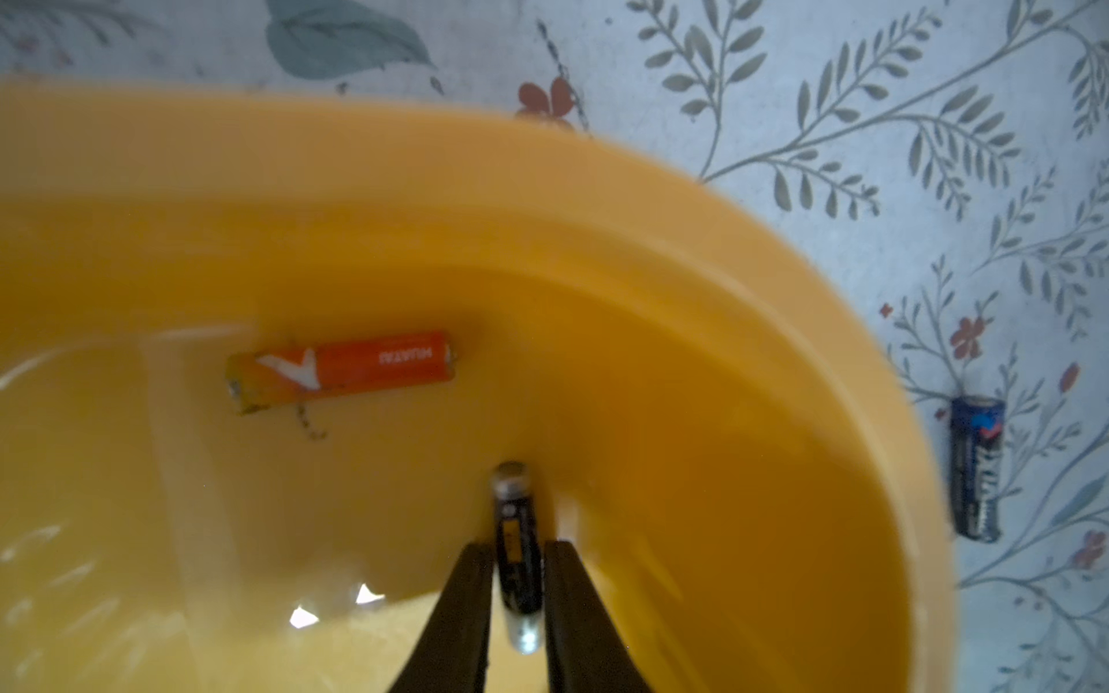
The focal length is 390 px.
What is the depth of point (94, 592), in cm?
7.7
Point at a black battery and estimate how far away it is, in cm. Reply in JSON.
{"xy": [976, 412], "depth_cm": 11.5}
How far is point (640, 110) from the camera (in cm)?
8.9
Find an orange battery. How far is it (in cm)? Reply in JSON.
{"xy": [286, 376], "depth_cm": 7.3}
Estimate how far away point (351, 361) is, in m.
0.075
